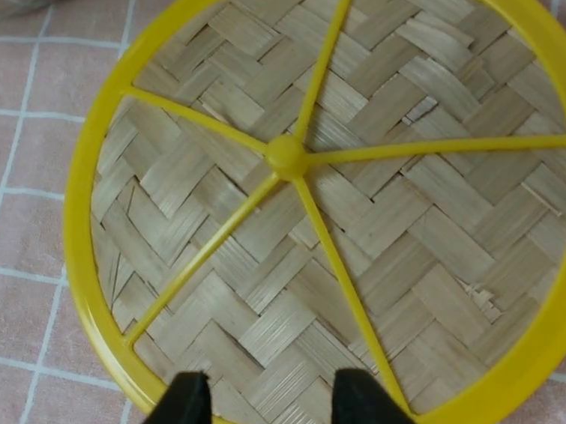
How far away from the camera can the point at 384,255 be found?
0.248 metres

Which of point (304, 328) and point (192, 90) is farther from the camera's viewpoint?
point (192, 90)

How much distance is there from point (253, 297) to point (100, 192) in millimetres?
92

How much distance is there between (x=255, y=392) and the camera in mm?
251

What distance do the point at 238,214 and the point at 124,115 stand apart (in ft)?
0.273

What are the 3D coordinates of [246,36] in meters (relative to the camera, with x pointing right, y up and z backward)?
(-0.016, 0.075, -0.295)

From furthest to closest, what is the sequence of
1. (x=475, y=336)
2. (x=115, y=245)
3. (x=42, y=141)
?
(x=42, y=141) → (x=115, y=245) → (x=475, y=336)

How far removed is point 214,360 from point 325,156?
89mm

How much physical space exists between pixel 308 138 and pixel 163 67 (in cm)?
8.5

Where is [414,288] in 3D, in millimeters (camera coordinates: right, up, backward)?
(47, -27, -244)

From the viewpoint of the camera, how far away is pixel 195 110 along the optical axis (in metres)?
0.288

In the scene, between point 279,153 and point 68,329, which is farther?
point 68,329

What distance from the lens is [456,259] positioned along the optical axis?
0.802ft

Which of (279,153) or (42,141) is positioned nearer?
(279,153)

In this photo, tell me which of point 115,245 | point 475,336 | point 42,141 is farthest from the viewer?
point 42,141

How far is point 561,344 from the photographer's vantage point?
0.769ft

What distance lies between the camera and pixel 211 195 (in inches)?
10.65

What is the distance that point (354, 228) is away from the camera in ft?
0.826

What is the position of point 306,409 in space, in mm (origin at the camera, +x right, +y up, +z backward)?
(9, -72, -244)

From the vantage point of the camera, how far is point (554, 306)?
0.237 metres

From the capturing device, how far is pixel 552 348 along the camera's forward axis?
9.22 inches

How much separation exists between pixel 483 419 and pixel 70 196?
0.644 feet

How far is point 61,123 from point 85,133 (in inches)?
1.28
